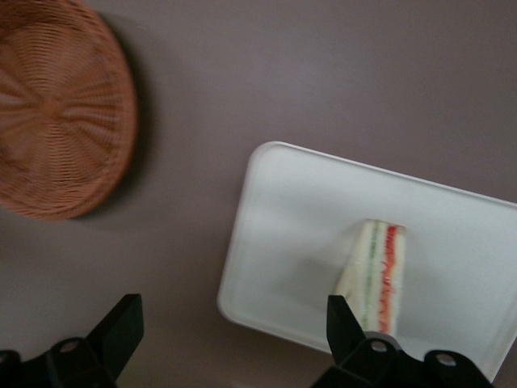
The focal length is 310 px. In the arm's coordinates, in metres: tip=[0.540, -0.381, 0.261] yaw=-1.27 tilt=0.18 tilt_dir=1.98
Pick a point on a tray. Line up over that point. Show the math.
Tray: pixel (299, 210)
Where the gripper would land: (285, 202)
Gap right in the image ≈ 0.018 m
Gap up in the image ≈ -0.010 m
Image right, in the arm's axes = (cos(yaw), sin(yaw)) = (cos(-1.27), sin(-1.27)) = (0.296, -0.955)
Image up, in the arm's axes = (-sin(yaw), cos(yaw)) = (0.955, 0.296)
Move = gap right * image right + gap up * image up = 0.018 * (0.296, -0.955) + (-0.010) * (0.955, 0.296) = (-0.004, -0.020) m
New position = tip + move = (0.540, -0.381) + (-0.004, -0.020) = (0.536, -0.401) m
Length of the move = sqrt((-0.004)^2 + (-0.020)^2) = 0.02040 m
Lined up before moving (within 0.02 m)? 0.02040 >= 0.02, so no
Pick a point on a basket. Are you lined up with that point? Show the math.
Basket: pixel (56, 106)
Where the gripper would land: (285, 202)
Gap right in the image ≈ -0.311 m
Gap up in the image ≈ 0.130 m
Image right, in the arm's axes = (cos(yaw), sin(yaw)) = (cos(-1.27), sin(-1.27)) = (0.296, -0.955)
Image up, in the arm's axes = (-sin(yaw), cos(yaw)) = (0.955, 0.296)
Move = gap right * image right + gap up * image up = -0.311 * (0.296, -0.955) + 0.130 * (0.955, 0.296) = (0.032, 0.335) m
New position = tip + move = (0.540, -0.381) + (0.032, 0.335) = (0.572, -0.046) m
Length of the move = sqrt(0.032^2 + 0.335^2) = 0.337 m
Lined up (within 0.02 m)? 0.337 >= 0.02, so no
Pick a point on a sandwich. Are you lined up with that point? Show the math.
Sandwich: pixel (376, 271)
Where the gripper would land: (285, 202)
Gap right in the image ≈ 0.108 m
Gap up in the image ≈ -0.065 m
Image right, in the arm's axes = (cos(yaw), sin(yaw)) = (cos(-1.27), sin(-1.27)) = (0.296, -0.955)
Image up, in the arm's axes = (-sin(yaw), cos(yaw)) = (0.955, 0.296)
Move = gap right * image right + gap up * image up = 0.108 * (0.296, -0.955) + (-0.065) * (0.955, 0.296) = (-0.030, -0.122) m
New position = tip + move = (0.540, -0.381) + (-0.030, -0.122) = (0.510, -0.503) m
Length of the move = sqrt((-0.030)^2 + (-0.122)^2) = 0.126 m
Lined up (within 0.02 m)? 0.126 >= 0.02, so no
